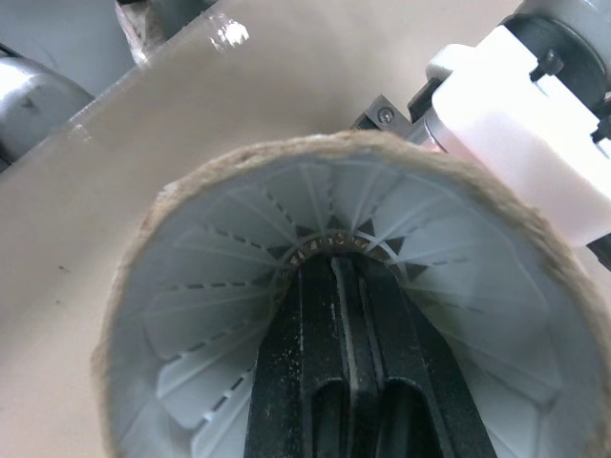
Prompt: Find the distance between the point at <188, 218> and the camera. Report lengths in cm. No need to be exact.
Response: 6

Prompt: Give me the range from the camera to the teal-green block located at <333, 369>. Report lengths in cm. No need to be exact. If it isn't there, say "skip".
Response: skip

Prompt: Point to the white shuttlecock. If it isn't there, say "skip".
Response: <224, 320>

